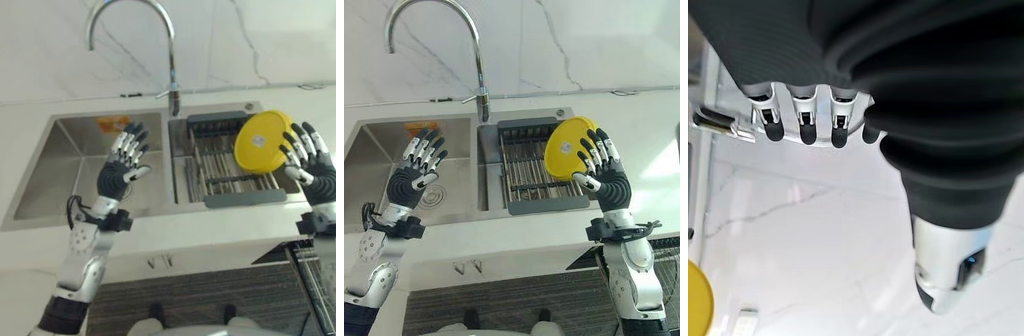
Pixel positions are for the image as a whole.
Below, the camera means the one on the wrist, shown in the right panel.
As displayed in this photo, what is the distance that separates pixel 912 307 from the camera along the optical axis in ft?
3.18

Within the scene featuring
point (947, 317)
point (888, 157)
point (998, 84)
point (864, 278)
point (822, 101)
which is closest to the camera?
point (998, 84)

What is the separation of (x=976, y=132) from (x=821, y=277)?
856 millimetres

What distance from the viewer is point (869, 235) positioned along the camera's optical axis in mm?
745

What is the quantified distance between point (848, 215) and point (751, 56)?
643mm

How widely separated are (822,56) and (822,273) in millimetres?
835

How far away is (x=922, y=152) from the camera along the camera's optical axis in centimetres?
6.2

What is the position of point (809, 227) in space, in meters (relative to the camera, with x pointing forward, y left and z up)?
(0.672, 0.150, -0.192)

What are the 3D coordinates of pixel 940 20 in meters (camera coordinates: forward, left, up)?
(0.045, -0.016, 0.029)

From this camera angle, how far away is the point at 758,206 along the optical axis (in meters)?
0.60

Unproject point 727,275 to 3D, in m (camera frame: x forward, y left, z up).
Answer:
(0.673, 0.424, -0.354)

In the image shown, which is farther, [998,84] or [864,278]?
[864,278]

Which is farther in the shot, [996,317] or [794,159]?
[996,317]

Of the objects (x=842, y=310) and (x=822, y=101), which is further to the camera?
(x=842, y=310)

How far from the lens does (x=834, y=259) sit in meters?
0.76

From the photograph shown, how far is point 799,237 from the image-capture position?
0.68m

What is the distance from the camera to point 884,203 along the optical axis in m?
0.70

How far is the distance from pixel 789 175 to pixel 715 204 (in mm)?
214

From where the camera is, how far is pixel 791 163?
22.51 inches

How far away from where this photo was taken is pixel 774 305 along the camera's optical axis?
2.578 ft

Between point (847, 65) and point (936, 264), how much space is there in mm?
73

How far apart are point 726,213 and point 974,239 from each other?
2.171ft

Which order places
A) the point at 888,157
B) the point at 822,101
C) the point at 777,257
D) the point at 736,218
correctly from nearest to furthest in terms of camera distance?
the point at 888,157
the point at 822,101
the point at 736,218
the point at 777,257
